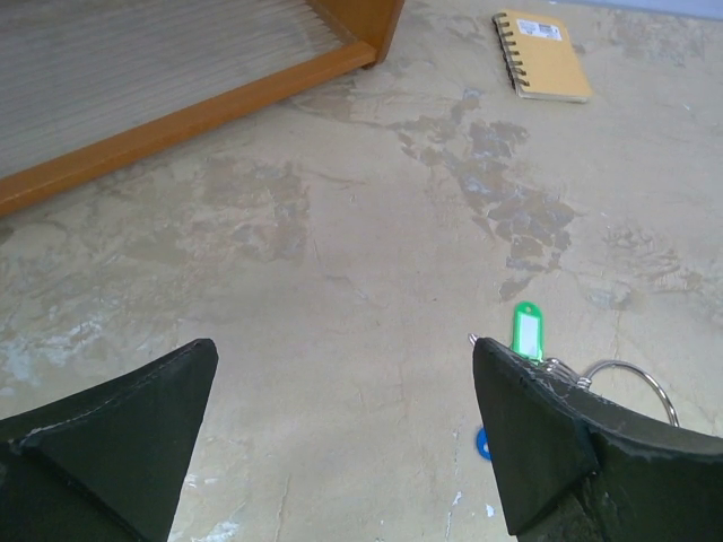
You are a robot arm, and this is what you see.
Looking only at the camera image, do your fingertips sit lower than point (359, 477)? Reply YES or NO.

NO

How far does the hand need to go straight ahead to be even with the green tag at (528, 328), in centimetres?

10.4 centimetres

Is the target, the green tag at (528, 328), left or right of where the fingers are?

right

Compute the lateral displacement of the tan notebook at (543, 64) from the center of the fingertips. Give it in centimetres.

right 18.2 centimetres

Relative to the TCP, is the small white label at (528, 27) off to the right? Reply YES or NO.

YES

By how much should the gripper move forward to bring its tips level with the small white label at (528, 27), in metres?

0.395 metres

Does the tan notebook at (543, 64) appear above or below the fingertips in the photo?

above

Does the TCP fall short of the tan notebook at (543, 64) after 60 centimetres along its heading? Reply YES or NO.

NO

